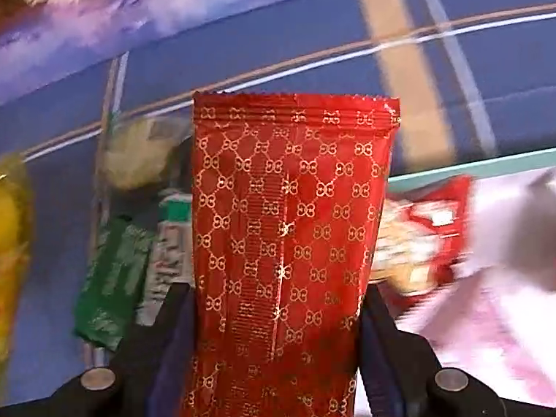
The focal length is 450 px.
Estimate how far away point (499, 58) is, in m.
0.233
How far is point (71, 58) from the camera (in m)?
0.345
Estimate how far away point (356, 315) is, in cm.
10.7
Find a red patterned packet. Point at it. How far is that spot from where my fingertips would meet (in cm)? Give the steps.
Where the fingertips would meet: at (272, 298), depth ≈ 12.9 cm
Red patterned packet: at (287, 173), depth ≈ 11.5 cm
Forward = object depth - fingertip depth = 11.5 - 12.9 = -1.4 cm
Right of the fingertips ≈ 0.4 cm
Down from the fingertips ≈ -3.7 cm
Straight-line distance = √(forward² + right² + down²) = √((-1.4)² + 0.4² + (-3.7)²) = 4.0 cm
